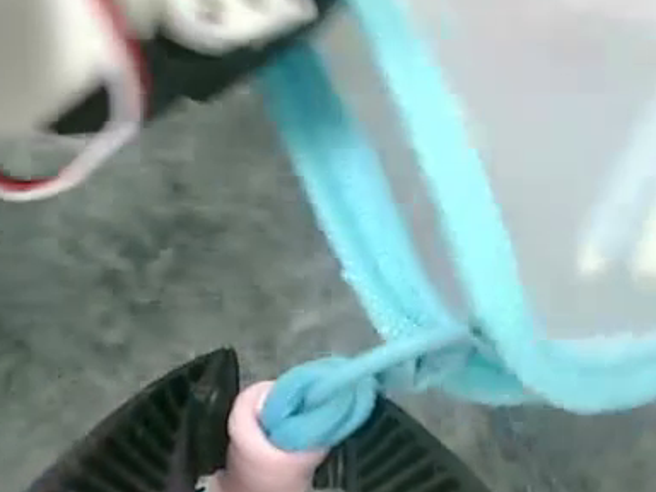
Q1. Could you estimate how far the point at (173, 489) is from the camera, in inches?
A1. 4.0 inches.

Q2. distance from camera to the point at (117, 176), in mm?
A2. 252 millimetres.

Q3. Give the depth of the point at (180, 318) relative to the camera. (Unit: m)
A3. 0.250 metres.

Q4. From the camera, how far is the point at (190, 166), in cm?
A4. 25.6 centimetres.

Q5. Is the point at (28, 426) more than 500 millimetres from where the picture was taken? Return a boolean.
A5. False

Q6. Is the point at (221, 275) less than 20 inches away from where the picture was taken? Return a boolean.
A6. True

